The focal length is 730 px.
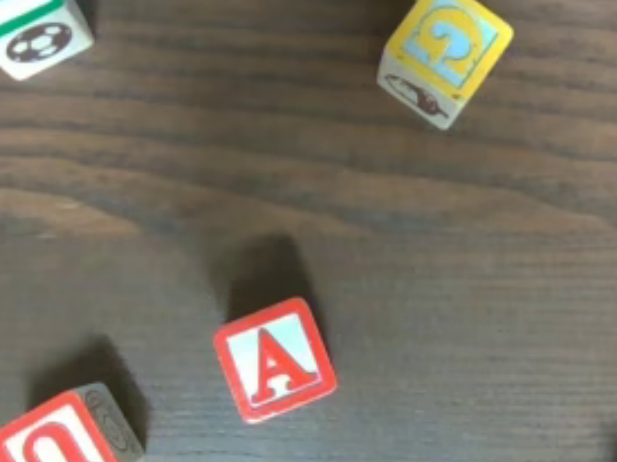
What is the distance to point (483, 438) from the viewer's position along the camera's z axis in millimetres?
240

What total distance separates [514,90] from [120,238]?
14.5 centimetres

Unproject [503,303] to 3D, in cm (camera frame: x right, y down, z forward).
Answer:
(6.7, 2.5, 24.6)

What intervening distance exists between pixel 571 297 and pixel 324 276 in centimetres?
8.6

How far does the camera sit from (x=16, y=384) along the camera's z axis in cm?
24.4

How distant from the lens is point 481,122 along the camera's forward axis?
254mm

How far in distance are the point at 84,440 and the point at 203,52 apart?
0.134 metres

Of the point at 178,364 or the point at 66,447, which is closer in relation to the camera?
the point at 66,447

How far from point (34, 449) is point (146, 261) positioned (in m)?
0.070

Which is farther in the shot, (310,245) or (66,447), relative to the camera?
(310,245)

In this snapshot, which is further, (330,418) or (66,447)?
(330,418)

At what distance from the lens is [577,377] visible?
243mm

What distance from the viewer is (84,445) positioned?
21.1 centimetres

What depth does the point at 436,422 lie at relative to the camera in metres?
0.241

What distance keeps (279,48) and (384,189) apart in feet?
0.200

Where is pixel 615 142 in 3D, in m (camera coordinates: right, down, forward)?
(0.108, -0.031, 0.253)

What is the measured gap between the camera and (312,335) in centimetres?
21.5

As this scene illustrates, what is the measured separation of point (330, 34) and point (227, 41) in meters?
0.036

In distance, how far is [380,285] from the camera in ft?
0.812

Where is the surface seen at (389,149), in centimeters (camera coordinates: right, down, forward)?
(2.8, -2.8, 25.4)

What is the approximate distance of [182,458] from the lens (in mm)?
241
